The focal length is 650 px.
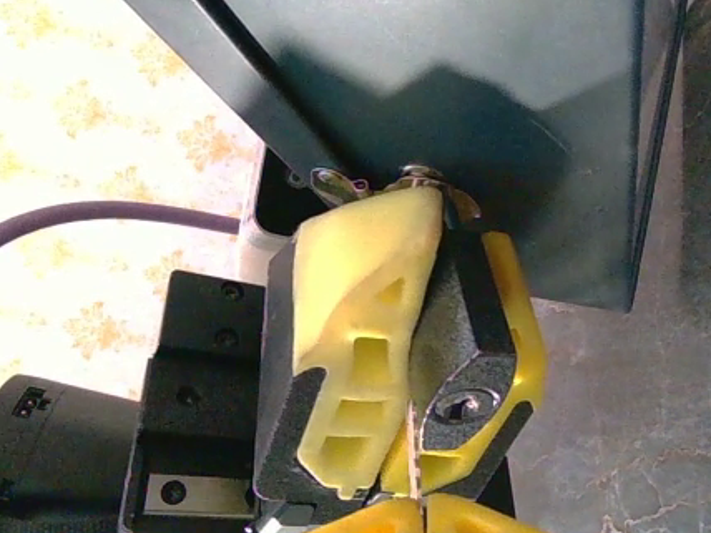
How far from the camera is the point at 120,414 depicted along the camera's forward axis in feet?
0.76

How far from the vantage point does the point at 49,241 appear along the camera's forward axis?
2.227 feet

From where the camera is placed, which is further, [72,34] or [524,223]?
[72,34]

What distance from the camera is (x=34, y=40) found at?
0.67 meters

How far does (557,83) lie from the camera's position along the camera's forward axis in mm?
91

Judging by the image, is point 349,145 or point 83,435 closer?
point 349,145

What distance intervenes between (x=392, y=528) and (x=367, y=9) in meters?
0.07

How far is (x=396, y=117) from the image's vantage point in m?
0.11

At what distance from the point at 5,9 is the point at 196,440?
0.65m

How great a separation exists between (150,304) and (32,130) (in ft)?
0.67

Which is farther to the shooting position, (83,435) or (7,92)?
(7,92)

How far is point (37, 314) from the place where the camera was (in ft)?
2.23

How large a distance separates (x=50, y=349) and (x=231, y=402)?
22.89 inches

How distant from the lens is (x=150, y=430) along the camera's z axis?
16.2cm

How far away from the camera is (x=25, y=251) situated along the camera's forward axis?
0.68 metres

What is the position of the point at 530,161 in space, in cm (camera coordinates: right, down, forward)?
(3.1, -1.8, 11.2)

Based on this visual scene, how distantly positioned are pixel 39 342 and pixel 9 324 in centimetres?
3.2

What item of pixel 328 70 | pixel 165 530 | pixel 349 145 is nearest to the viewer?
pixel 328 70

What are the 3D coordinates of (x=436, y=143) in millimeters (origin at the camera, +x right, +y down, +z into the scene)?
(14, -22, 114)

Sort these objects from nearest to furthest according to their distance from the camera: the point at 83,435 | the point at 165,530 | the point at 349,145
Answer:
1. the point at 349,145
2. the point at 165,530
3. the point at 83,435

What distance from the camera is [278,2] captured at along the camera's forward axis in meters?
0.09

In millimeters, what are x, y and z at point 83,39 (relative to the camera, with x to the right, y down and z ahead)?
(-266, -225, 678)

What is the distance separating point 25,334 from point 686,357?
655 millimetres
